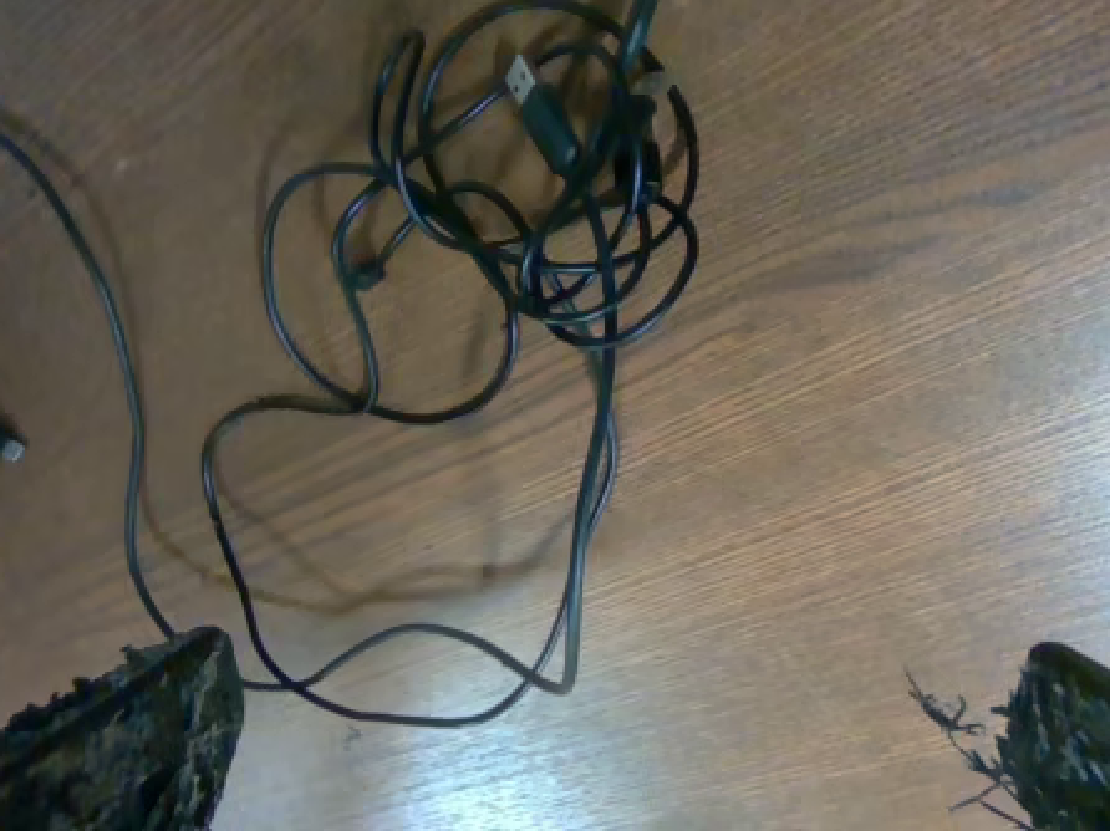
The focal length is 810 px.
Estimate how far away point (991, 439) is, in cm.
27.0
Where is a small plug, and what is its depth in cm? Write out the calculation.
Location: (546, 120)
Endpoints: (518, 58), (569, 174)
Apparent size = √((569 - 518)² + (174 - 58)²) = 127 px
Actual size ≈ 4.1 cm
Depth = focal length · actual size / apparent size = 810 · 4.1 / 127 = 26.1 cm
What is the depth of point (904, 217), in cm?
25.6
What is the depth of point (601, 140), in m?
0.268
